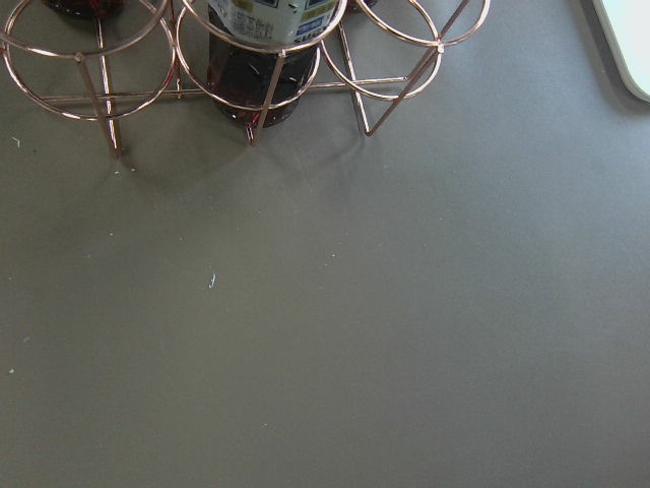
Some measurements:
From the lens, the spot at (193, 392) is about 291 mm away.
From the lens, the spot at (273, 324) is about 313 mm away.
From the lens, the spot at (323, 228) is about 337 mm away.
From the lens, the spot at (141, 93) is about 318 mm away.
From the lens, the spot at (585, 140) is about 420 mm away.
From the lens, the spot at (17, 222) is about 285 mm away.
